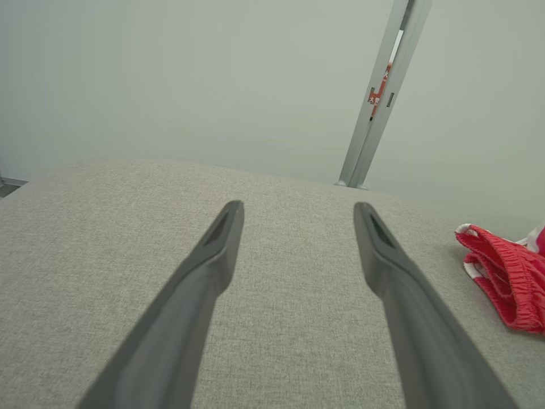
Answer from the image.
- farther from viewpoint the surface at (437, 180) vs the surface at (59, 71): The surface at (437, 180)
- camera depth of the surface at (17, 184): 82.9 centimeters
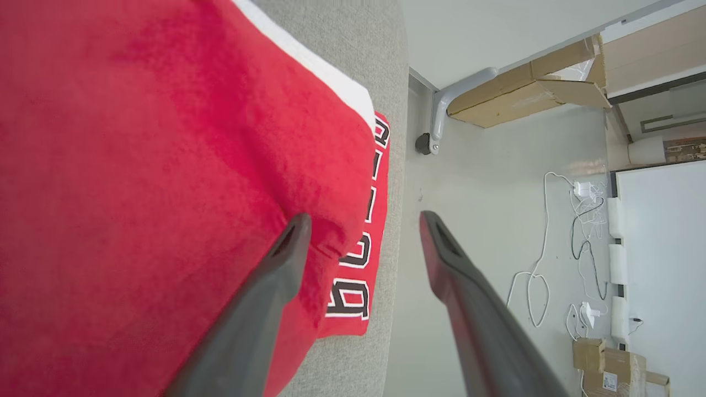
- camera depth of the surface at (596, 364): 142.5 centimeters
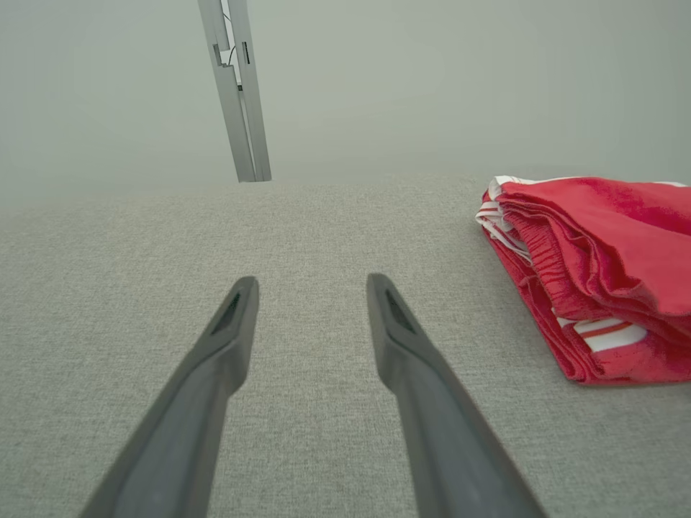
- camera depth of the surface at (21, 286): 27.6 centimeters
